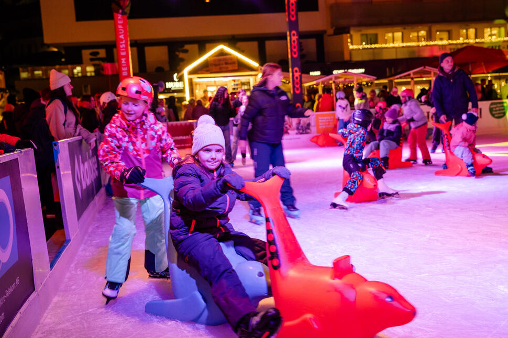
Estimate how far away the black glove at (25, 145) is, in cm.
397.7
